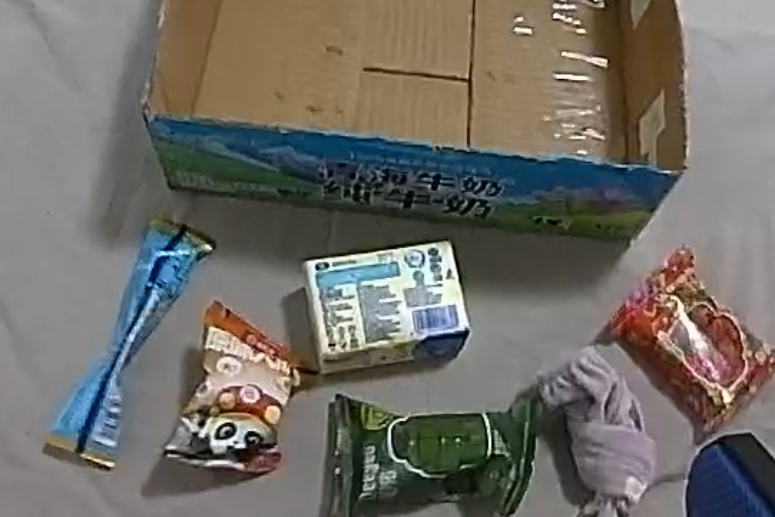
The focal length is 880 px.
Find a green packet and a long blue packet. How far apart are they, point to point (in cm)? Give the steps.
Green packet: at (429, 463), depth ≈ 44.3 cm
Long blue packet: at (128, 348), depth ≈ 46.8 cm
Gap across the image ≈ 17.1 cm
Depth gap = 46.8 - 44.3 = 2.5 cm
Distance = √(gap across the image² + depth gap²) = √(17.1² + 2.5²) = 17.3 cm
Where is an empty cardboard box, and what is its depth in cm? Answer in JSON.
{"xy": [419, 26], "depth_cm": 59.2}
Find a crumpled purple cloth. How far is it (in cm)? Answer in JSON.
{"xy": [598, 427], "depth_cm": 45.7}
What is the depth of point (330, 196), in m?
0.52
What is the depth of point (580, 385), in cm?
46.6
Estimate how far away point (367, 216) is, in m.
0.52
